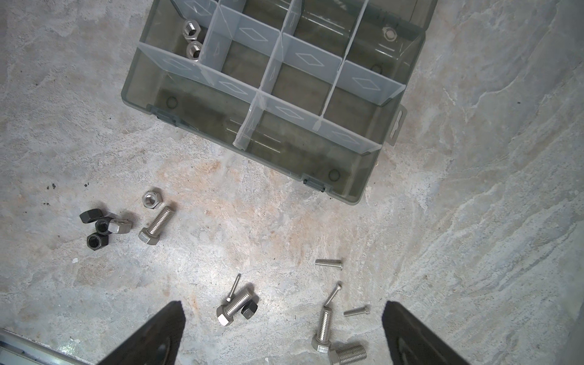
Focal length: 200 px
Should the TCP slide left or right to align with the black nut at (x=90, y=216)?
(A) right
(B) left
(B) left

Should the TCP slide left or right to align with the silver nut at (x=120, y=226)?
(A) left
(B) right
(A) left

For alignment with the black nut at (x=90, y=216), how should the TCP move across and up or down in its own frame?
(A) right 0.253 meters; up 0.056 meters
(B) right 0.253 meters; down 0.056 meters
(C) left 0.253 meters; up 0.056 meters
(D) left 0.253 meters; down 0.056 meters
(D) left 0.253 meters; down 0.056 meters

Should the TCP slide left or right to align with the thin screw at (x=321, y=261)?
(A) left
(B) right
(B) right

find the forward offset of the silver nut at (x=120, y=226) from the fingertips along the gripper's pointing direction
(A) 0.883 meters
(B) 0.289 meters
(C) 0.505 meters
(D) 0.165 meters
(D) 0.165 meters

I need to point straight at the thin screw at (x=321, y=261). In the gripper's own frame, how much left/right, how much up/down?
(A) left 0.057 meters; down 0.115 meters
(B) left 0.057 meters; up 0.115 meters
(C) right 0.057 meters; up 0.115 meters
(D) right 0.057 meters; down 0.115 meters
(D) right 0.057 meters; down 0.115 meters

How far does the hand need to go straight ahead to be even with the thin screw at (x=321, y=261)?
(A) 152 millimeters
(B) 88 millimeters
(A) 152 millimeters

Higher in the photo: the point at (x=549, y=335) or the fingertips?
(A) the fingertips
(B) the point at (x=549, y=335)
(A) the fingertips

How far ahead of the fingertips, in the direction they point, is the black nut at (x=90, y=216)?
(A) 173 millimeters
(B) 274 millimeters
(A) 173 millimeters

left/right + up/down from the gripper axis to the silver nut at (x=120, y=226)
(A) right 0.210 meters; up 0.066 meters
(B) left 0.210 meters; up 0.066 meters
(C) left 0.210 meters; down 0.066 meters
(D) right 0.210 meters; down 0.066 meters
(C) left 0.210 meters; down 0.066 meters

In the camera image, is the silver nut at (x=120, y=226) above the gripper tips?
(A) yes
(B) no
(A) yes

